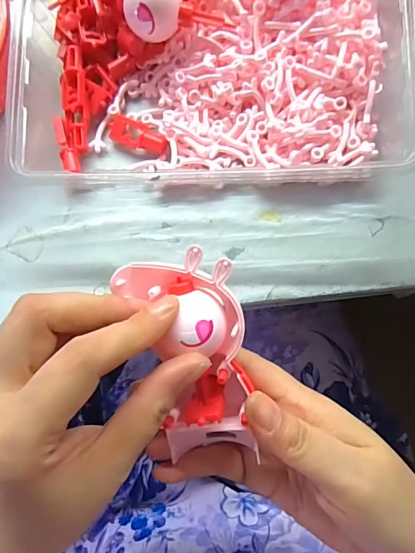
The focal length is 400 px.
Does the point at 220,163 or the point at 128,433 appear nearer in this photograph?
the point at 128,433

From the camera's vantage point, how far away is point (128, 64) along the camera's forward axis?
0.850 feet

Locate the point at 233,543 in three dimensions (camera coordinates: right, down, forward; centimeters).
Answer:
(2.0, 20.4, 30.3)

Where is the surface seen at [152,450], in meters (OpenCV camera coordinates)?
(-0.027, 0.085, 0.193)

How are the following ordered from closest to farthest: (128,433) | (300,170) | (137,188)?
(128,433), (300,170), (137,188)

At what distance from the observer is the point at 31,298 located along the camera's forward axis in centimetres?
15.4

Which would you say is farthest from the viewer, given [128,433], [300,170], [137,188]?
[137,188]

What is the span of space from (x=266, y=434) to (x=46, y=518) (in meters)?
0.095

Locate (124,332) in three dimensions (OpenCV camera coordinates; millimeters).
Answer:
(-32, 22, 155)

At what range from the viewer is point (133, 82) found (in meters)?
0.265

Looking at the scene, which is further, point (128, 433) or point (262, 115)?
point (262, 115)

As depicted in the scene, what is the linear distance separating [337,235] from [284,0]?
13.7 centimetres

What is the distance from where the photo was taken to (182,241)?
25.2cm

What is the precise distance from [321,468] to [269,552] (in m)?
0.175

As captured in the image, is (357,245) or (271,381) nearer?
(271,381)

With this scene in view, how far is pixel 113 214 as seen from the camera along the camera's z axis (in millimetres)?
257

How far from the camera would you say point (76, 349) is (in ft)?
0.477

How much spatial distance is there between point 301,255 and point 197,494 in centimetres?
24.5

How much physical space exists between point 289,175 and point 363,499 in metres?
0.168

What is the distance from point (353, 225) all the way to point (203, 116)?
114mm

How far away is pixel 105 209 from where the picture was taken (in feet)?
0.847

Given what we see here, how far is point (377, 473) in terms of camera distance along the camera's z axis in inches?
6.71

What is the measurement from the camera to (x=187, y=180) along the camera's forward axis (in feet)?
0.816
